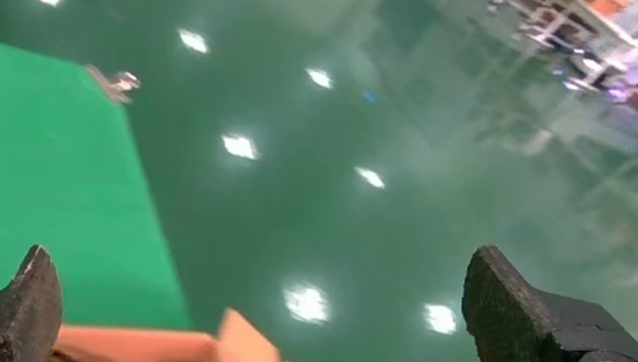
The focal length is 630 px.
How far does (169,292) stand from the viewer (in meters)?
0.679

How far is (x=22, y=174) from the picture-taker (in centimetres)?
66.5

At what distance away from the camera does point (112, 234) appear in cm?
68.7

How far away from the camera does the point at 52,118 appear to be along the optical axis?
761mm

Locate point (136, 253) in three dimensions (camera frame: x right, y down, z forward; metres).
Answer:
(-0.208, 0.082, 0.688)

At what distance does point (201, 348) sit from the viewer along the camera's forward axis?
0.597 m

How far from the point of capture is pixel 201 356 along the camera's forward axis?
23.73 inches

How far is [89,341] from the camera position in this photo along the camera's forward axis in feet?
1.711

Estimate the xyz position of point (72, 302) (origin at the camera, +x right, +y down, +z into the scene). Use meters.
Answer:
(-0.245, 0.120, 0.589)

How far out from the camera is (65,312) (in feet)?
1.886

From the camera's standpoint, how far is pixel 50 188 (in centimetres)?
67.5

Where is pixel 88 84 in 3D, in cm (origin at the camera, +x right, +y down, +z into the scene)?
(-32.7, -13.8, 85.8)

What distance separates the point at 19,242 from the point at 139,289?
5.38 inches
